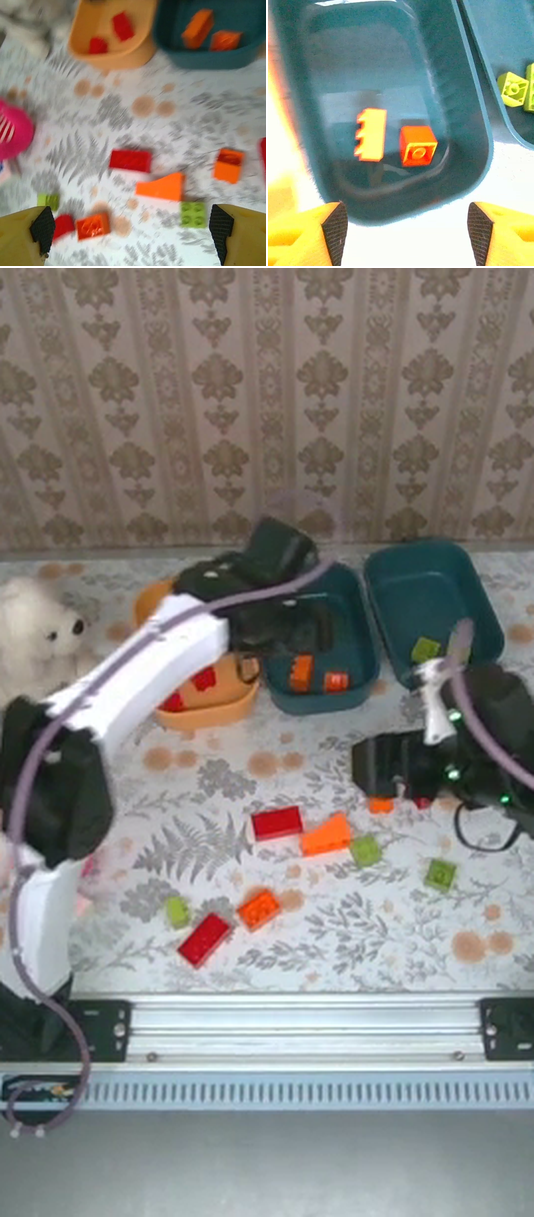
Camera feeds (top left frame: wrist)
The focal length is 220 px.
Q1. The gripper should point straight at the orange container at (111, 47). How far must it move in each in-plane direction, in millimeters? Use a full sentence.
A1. Lining up the fingers on the orange container at (111, 47) means moving them 35 mm to the left and 44 mm up.

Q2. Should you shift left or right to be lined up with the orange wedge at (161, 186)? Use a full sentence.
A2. Measured against the claw, the orange wedge at (161, 186) lies right.

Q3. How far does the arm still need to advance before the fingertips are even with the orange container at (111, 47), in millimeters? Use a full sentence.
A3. Only counting the approach direction, the orange container at (111, 47) is forward of the fingertip plane by 402 mm.

